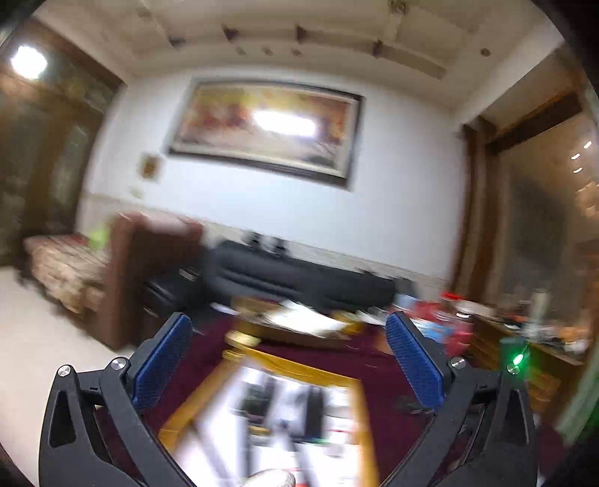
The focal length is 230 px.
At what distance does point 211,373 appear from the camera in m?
0.336

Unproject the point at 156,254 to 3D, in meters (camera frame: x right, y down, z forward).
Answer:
(-0.844, 0.054, 1.312)

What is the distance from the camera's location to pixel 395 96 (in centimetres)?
181.6

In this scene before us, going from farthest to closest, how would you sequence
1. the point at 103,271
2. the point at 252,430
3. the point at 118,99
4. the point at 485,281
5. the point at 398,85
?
the point at 118,99 > the point at 398,85 > the point at 485,281 > the point at 103,271 > the point at 252,430

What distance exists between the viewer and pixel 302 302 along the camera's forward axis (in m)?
1.650

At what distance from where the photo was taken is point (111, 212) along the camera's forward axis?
2.152 metres

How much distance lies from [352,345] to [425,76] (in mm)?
2474

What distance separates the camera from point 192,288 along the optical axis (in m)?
1.421

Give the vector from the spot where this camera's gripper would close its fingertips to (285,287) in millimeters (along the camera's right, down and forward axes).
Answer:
(-23, 267, 1558)

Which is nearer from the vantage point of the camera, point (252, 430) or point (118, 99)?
point (252, 430)

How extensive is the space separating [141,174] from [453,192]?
3.251m

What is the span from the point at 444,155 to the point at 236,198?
2.079 meters

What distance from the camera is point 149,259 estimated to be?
1.259 m

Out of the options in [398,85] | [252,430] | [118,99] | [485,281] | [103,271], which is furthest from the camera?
[118,99]

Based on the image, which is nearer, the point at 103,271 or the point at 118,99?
the point at 103,271

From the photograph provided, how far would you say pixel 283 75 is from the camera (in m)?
1.941

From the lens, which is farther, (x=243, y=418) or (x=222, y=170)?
(x=222, y=170)

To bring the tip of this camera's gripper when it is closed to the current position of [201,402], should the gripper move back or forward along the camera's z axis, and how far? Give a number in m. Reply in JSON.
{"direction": "forward", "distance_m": 0.101}

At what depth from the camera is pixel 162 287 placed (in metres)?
1.227

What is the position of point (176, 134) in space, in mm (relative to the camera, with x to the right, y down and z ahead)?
(-1197, -1195, 2052)

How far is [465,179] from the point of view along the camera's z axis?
5.263 ft

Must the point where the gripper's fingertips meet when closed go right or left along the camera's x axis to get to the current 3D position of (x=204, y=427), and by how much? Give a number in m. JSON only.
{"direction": "left", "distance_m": 0.106}

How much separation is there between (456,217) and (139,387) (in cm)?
241.6

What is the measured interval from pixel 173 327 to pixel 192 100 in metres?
2.750

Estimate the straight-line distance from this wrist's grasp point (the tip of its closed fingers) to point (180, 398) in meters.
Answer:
0.265

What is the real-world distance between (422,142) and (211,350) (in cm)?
234.6

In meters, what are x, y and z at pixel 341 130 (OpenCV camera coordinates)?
(0.485, -1.059, 1.883)
